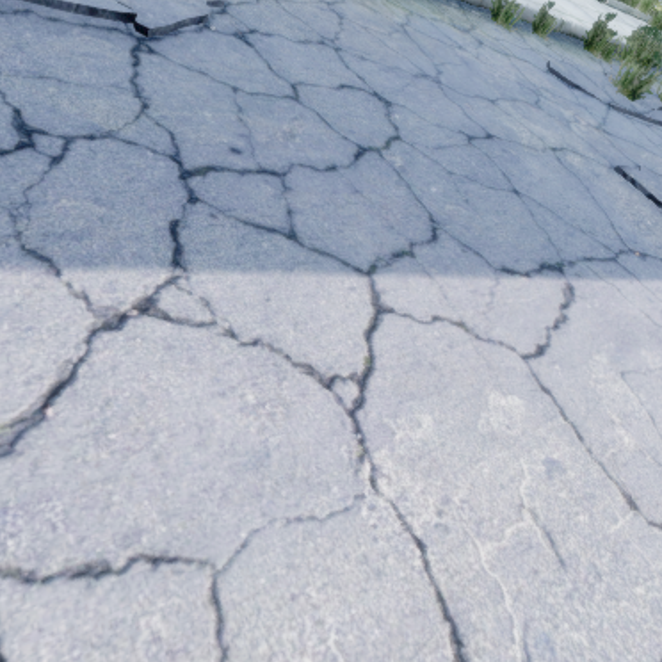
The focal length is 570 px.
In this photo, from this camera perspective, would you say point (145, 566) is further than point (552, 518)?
No

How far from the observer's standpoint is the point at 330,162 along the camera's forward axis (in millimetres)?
2538

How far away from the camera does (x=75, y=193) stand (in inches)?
73.7

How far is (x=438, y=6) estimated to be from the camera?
5.24m

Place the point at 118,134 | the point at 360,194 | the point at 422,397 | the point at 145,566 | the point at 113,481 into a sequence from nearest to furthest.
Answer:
the point at 145,566, the point at 113,481, the point at 422,397, the point at 118,134, the point at 360,194

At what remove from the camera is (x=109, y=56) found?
2491mm

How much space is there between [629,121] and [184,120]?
14.8 ft

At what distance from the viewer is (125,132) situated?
217cm

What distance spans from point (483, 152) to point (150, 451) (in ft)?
8.68

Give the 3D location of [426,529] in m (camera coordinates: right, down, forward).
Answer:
(0.25, 0.51, 1.46)

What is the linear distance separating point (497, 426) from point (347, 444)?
54cm

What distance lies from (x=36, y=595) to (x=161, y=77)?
6.89 ft

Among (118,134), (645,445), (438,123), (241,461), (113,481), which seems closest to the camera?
(113,481)

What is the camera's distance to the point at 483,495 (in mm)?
1588

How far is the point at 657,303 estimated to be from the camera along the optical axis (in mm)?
2746

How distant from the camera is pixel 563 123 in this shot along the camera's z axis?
4.22 meters

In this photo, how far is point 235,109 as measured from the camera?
8.41 ft

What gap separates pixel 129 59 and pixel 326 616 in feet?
7.67

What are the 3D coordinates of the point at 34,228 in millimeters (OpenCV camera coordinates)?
(-814, -291, 1721)

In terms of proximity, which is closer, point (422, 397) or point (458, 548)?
point (458, 548)

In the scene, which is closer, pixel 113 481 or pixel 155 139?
pixel 113 481

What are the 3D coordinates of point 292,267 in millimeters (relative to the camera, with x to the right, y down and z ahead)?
(-119, -219, 1976)

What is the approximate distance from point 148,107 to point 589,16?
9117 millimetres
